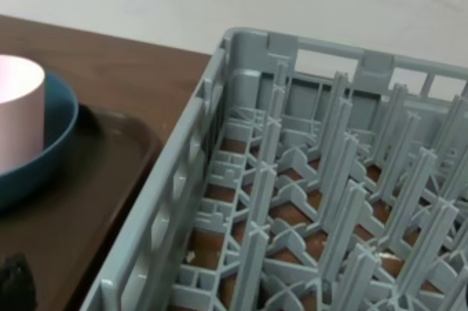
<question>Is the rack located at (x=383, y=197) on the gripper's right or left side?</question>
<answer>right</answer>
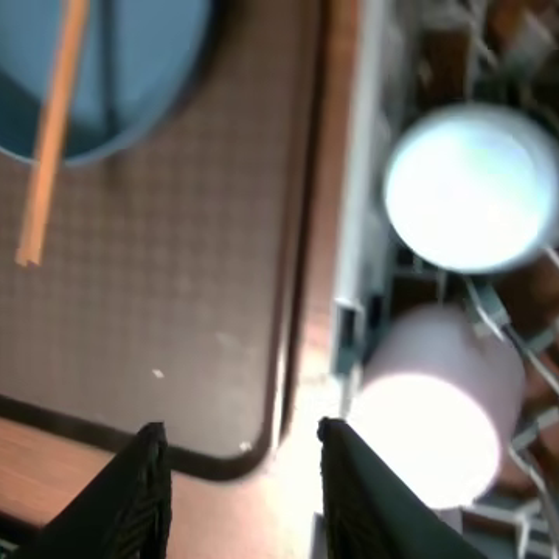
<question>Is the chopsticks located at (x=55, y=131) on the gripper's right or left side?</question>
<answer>left</answer>
